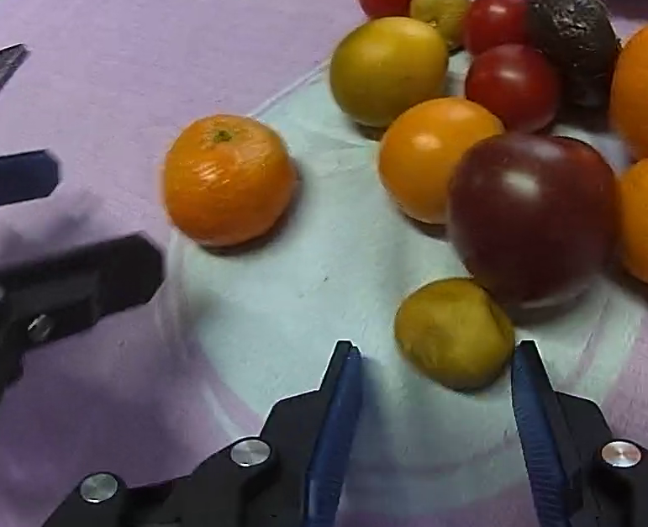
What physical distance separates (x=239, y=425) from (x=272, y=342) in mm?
26

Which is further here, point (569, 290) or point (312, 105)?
point (312, 105)

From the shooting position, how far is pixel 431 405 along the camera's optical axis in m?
0.127

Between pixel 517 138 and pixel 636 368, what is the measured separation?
0.068 m

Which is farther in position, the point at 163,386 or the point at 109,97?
the point at 109,97

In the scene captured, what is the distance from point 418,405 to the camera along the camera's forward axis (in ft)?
0.419

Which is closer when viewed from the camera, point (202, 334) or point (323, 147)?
point (202, 334)

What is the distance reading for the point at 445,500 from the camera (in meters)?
0.114

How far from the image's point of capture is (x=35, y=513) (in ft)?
0.471

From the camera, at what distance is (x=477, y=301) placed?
114 millimetres

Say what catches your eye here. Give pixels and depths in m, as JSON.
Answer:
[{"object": "large dark plum", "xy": [532, 218], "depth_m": 0.098}, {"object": "small yellow-green fruit", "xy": [454, 332], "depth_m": 0.112}]

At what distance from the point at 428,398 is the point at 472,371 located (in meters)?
0.020

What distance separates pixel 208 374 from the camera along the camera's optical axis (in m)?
0.148

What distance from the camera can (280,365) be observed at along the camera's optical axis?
0.143 metres

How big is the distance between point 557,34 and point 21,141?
270mm

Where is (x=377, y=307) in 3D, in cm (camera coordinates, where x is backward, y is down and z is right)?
(-14.4, 1.2, 1.5)

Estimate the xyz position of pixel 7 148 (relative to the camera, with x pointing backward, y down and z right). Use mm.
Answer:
(-254, -60, -188)

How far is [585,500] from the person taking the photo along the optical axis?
6.6 cm
